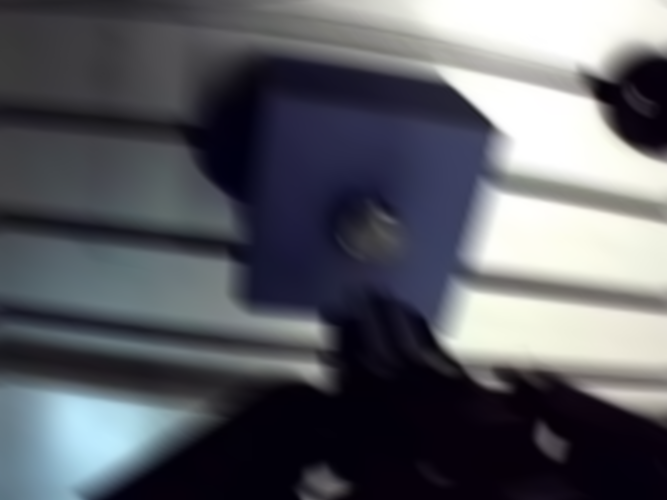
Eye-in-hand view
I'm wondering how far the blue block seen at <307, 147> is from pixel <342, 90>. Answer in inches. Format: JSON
{"result_in": 1.0}
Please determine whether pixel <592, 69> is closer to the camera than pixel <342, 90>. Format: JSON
{"result": false}
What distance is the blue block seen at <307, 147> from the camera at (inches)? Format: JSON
{"result_in": 8.0}
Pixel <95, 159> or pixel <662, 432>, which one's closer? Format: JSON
{"result": "pixel <662, 432>"}
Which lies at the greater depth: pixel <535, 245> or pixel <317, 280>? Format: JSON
{"result": "pixel <535, 245>"}
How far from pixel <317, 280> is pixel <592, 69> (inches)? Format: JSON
{"result_in": 6.1}
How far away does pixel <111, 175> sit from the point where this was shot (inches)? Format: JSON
{"result_in": 10.7}
